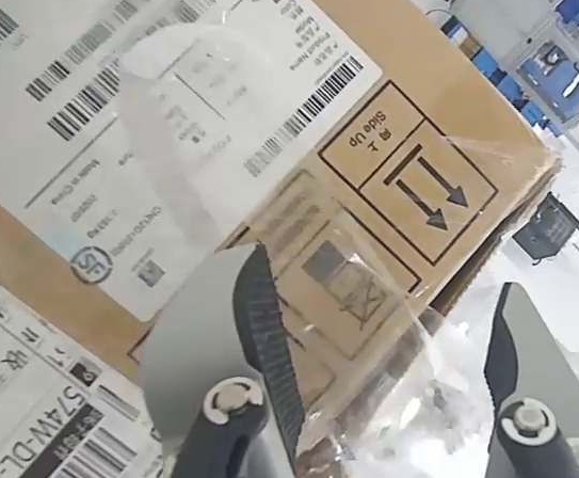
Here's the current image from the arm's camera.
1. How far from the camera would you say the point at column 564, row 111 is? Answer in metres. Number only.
4.560
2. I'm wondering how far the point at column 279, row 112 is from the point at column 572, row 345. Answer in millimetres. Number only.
6027
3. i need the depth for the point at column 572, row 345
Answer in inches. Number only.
202.9
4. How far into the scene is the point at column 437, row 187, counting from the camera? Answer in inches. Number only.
5.9
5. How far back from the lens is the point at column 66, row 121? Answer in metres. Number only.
0.151
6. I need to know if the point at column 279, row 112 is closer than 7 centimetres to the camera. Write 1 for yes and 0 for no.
0
